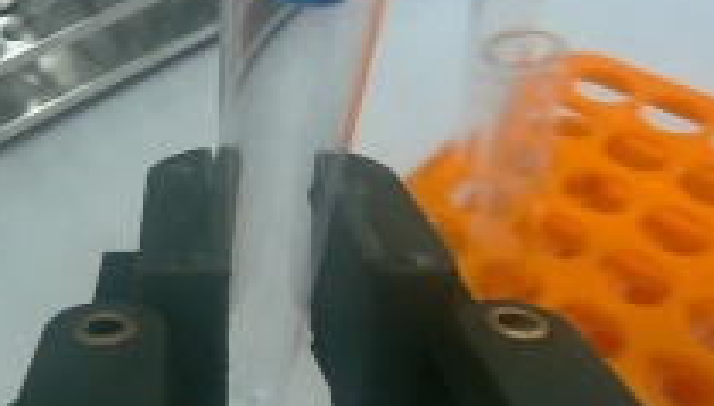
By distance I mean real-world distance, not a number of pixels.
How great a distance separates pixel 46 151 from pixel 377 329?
261mm

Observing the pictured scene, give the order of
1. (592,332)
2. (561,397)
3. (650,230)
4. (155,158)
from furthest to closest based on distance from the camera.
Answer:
(155,158) > (650,230) > (592,332) > (561,397)

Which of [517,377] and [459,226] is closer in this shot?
[517,377]

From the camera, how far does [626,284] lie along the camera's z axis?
207 millimetres

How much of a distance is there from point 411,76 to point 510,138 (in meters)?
0.18

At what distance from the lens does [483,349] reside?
0.07 metres

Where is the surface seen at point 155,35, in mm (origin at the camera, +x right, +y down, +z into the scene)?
(-92, -76, 329)

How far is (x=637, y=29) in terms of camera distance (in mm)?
374

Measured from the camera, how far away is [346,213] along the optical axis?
87 mm

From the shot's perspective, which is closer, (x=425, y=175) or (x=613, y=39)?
(x=425, y=175)

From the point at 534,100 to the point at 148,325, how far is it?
113mm

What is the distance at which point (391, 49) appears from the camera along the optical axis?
1.182 feet

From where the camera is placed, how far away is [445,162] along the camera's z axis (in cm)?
23.3

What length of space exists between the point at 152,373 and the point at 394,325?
2.8cm

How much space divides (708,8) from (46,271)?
0.33 metres

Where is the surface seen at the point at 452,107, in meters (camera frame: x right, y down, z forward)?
(0.038, -0.040, 0.330)

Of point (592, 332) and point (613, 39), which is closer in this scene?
point (592, 332)

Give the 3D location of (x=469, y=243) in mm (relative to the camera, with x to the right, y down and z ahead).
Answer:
(29, 11, 208)

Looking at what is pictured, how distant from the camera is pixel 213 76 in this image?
13.40 inches

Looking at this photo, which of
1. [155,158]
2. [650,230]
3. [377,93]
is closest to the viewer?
[650,230]

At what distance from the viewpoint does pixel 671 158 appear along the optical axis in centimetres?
23.7

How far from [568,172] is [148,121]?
17.6 cm

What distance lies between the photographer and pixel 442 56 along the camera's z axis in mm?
356
